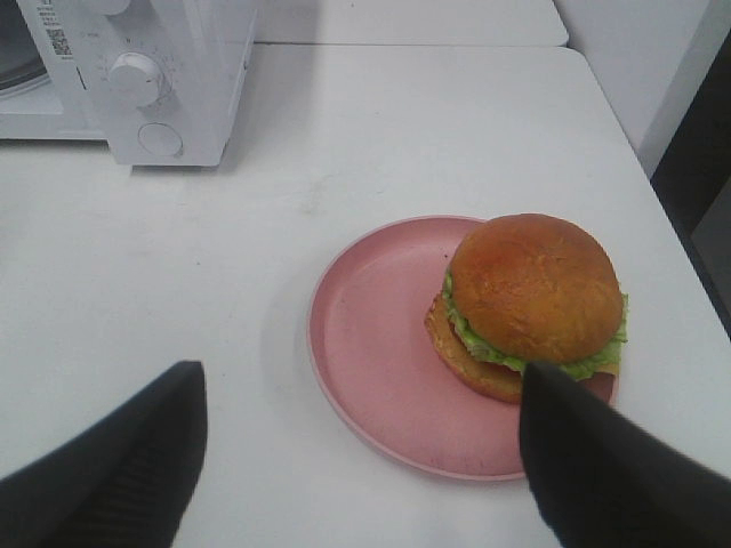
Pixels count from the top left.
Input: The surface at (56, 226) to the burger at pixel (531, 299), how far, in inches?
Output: Roughly 15.6 in.
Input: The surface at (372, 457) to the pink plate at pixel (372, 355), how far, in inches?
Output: Roughly 2.7 in.
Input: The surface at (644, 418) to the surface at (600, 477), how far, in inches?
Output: Roughly 13.1 in.
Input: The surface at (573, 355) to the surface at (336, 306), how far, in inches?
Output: Roughly 6.8 in.
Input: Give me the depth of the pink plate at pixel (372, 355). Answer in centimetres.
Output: Roughly 39.6 cm.
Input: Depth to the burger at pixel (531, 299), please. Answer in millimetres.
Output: Roughly 314 mm.
